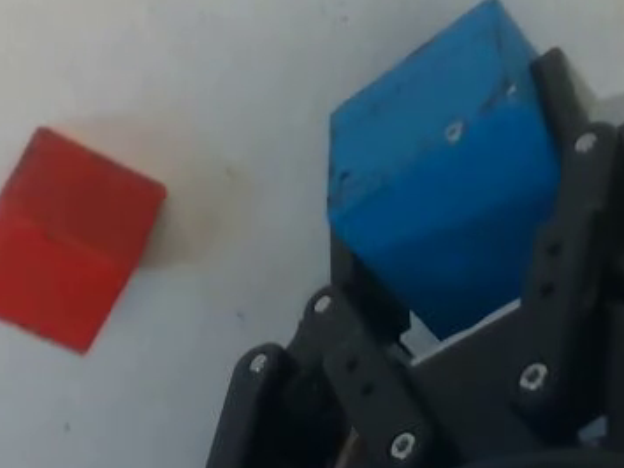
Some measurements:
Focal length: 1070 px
### What is the Euclidean distance between the point at x=4, y=277 and the red cube located at x=60, y=238?
2.7 cm.

### Work out how far the point at x=141, y=372 is from the point at x=134, y=95.
13.6 cm.

### What's the distance to the red cube located at x=60, y=238 from the camera position?
35.0 cm.

### Quick sanity check: the point at x=217, y=245 more than 30 cm out from the camera?
Yes.

### Which is nearer in depth, the point at x=141, y=372 or the point at x=134, y=95?
The point at x=134, y=95.

### the depth at the point at x=4, y=277?
36.1 cm.

